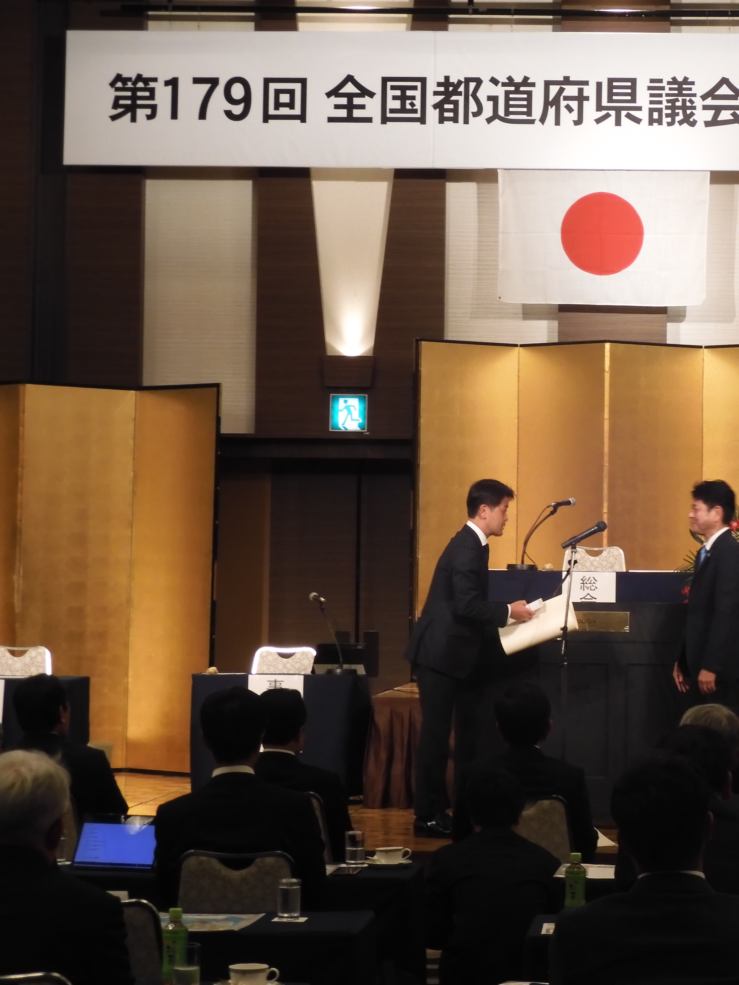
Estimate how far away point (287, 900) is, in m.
7.608
